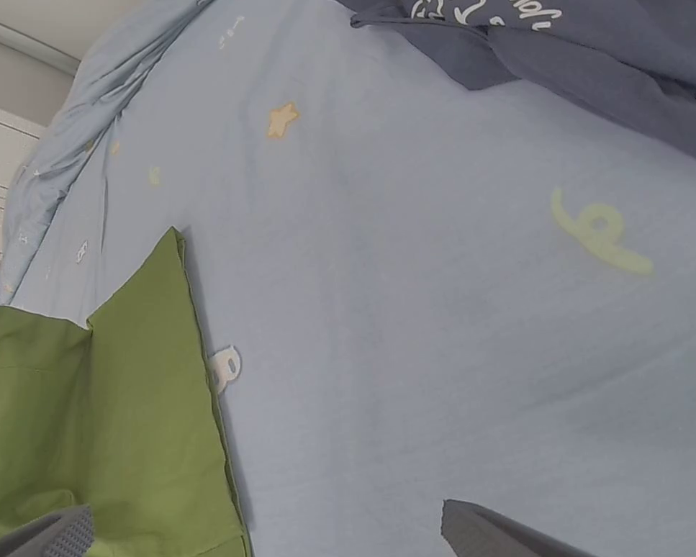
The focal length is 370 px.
- depth at point (327, 391): 200 millimetres
- shallower of point (453, 218) and point (589, 183): Point (589, 183)
- line length point (81, 88) to point (589, 183): 863 millimetres
- d(point (453, 218), point (213, 504)): 226 millimetres
